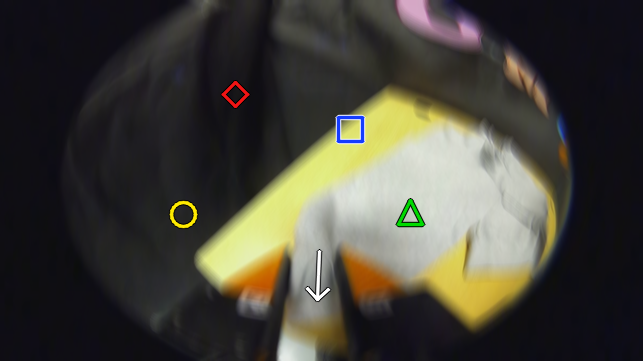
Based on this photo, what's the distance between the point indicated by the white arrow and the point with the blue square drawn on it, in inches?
11.9
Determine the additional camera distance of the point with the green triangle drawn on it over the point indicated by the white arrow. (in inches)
2.8
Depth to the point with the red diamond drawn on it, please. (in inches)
14.0
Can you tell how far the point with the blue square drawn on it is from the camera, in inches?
12.1
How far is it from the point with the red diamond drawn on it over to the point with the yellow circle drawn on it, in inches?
15.3
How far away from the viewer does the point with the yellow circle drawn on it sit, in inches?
13.2
